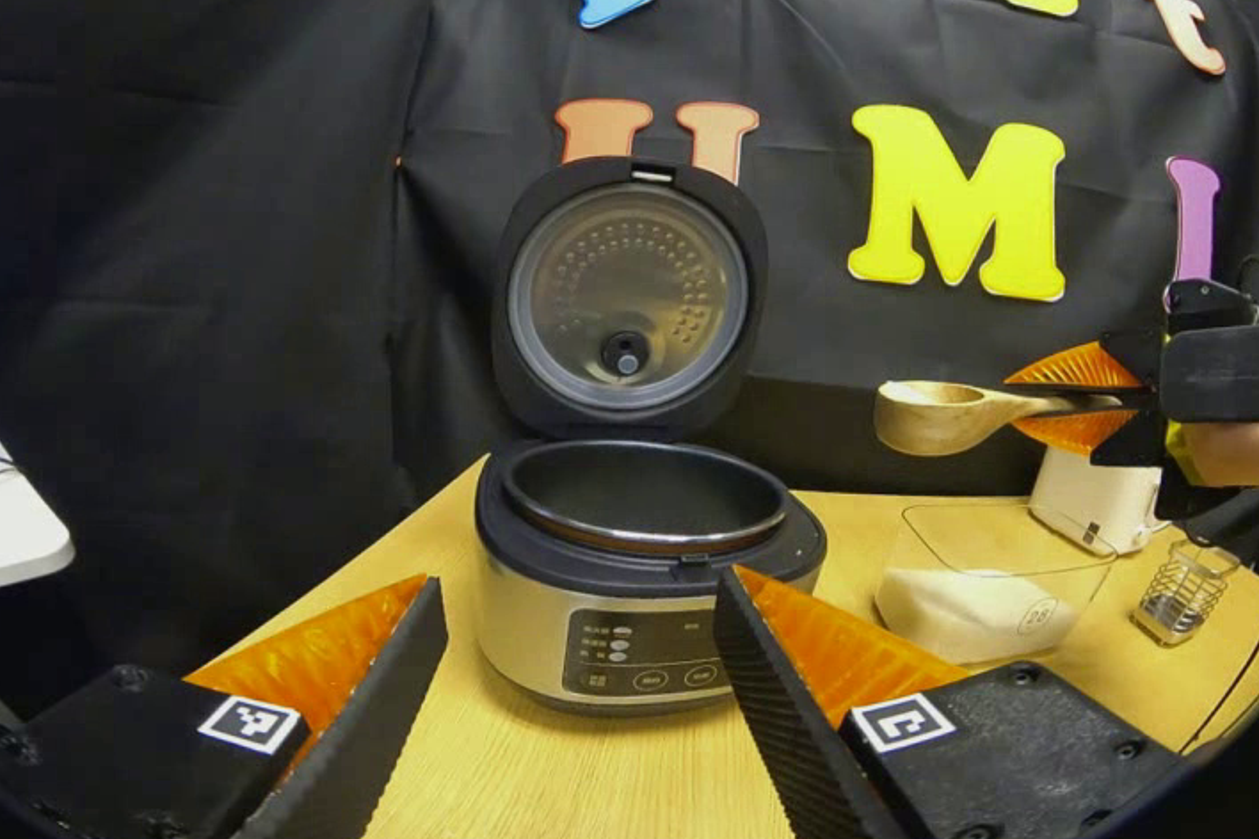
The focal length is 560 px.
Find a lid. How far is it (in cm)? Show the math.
Location: (633, 235)
Edge pixels: (500, 296), (760, 296)
Size in pixels = 760 - 500 = 260 px
True size ≈ 20.0 cm
Depth = focal length × true size / size in pixels = 560 × 20.0 / 260 = 43.1 cm
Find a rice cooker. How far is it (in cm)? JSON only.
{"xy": [609, 505], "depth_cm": 36.6}
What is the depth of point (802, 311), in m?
0.705
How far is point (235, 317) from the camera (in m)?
0.665
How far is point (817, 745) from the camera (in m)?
0.063
